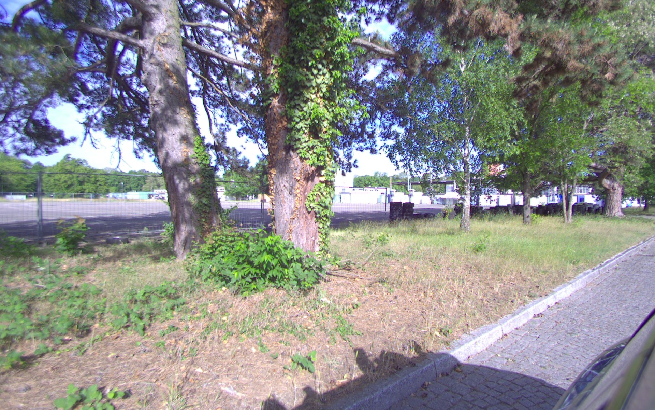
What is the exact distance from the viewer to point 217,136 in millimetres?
10958

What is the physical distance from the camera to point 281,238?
4580 mm

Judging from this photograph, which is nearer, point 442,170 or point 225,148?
point 225,148

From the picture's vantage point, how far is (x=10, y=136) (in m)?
9.59

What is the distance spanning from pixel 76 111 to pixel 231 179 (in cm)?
656

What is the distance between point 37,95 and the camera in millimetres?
7834

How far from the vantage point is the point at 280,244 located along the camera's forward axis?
438 centimetres

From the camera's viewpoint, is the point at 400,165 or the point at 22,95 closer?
the point at 22,95

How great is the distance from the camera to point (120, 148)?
36.9 feet

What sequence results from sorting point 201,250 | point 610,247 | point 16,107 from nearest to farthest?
point 201,250, point 16,107, point 610,247

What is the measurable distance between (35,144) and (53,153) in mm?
1543

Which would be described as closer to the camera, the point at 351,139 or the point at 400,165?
the point at 351,139

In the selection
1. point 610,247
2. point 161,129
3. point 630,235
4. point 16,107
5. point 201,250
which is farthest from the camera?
point 630,235

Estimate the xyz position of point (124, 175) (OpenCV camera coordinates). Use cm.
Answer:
(-635, -78, 1083)

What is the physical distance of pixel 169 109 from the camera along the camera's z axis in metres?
5.81

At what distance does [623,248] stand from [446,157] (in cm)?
575

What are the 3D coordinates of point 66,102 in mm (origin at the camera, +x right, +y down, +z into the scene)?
(-6421, -2370, 8481)

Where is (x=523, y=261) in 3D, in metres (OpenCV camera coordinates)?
(3.73, 1.08, 6.30)

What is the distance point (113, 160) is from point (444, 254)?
10.2m

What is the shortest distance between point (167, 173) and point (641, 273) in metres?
9.82

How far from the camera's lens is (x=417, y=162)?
13465 mm

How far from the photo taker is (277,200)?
4.77 metres

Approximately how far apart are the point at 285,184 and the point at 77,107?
11.6m
